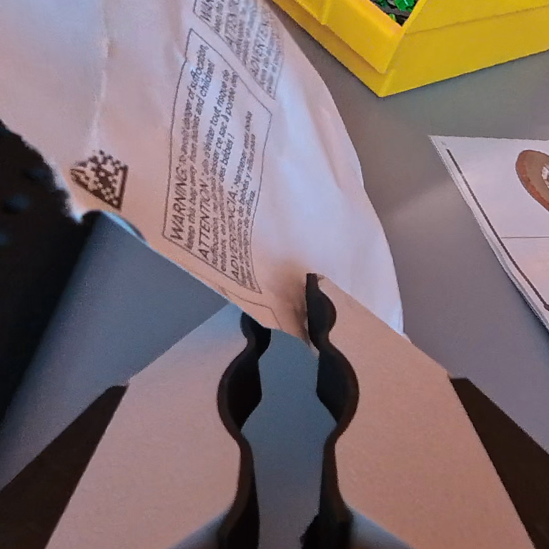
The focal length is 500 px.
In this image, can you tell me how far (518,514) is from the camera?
2.60 inches

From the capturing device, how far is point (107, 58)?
0.10 metres

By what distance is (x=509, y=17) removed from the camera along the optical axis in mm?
386

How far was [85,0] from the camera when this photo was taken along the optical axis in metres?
0.10

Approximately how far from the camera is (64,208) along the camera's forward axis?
228 mm

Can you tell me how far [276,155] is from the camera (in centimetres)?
14.6

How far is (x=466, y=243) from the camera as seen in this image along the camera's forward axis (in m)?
0.30
